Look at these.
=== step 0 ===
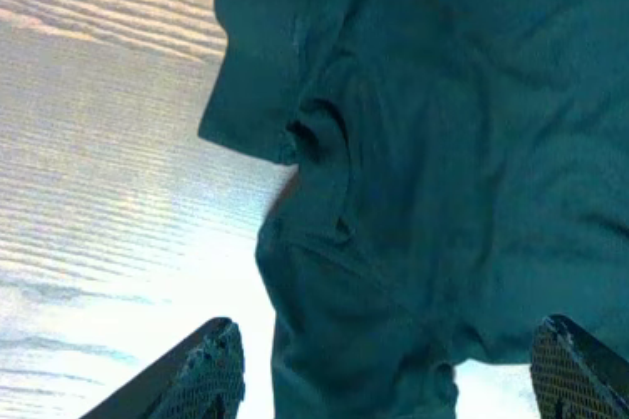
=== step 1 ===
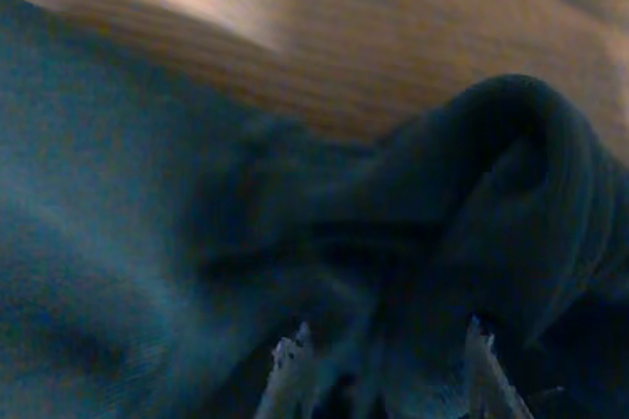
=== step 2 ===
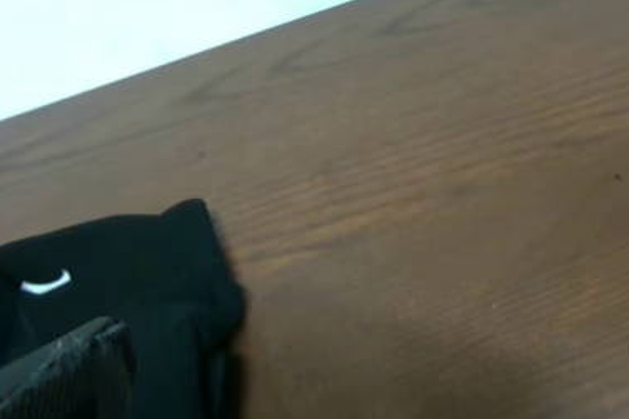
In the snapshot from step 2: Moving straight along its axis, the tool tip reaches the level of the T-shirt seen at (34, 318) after 14.6 cm.
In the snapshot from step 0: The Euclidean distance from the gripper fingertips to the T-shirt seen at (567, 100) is 39.2 cm.
